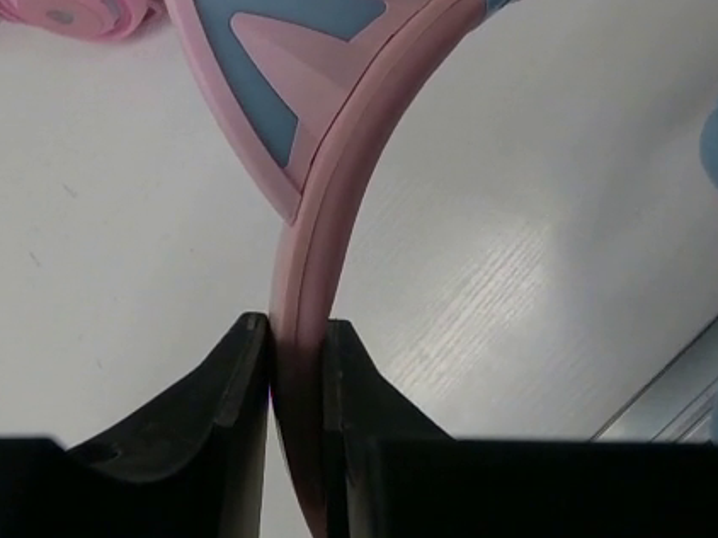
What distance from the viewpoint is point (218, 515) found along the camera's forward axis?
75 mm

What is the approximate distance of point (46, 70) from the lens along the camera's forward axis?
0.510 metres

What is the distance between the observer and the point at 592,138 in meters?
0.363

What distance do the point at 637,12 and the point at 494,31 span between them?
0.074 m

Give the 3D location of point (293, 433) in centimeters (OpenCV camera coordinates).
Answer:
(-1.3, 3.2, 13.1)

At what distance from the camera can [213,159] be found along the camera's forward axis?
45.3cm

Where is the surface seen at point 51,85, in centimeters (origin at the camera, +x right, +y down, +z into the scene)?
(-24.1, -14.4, 50.8)

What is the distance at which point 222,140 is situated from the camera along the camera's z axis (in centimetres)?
45.1

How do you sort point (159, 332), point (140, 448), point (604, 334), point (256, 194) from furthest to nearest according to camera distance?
1. point (159, 332)
2. point (256, 194)
3. point (604, 334)
4. point (140, 448)

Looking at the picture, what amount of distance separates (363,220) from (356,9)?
28.4 centimetres

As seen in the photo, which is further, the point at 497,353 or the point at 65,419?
the point at 65,419

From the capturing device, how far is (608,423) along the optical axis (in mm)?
365

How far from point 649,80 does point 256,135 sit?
289 mm

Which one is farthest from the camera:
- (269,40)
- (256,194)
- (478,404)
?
(256,194)

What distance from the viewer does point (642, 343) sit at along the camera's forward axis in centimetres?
35.6

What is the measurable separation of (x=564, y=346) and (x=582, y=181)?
90 millimetres

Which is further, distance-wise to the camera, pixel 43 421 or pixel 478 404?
pixel 43 421

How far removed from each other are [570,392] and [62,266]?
378 mm

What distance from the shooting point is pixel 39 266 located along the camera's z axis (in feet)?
1.691

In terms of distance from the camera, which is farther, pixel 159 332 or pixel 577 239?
pixel 159 332

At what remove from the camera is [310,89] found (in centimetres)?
13.0

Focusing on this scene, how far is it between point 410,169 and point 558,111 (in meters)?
0.089

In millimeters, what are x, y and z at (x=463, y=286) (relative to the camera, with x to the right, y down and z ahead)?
(60, 10, 390)
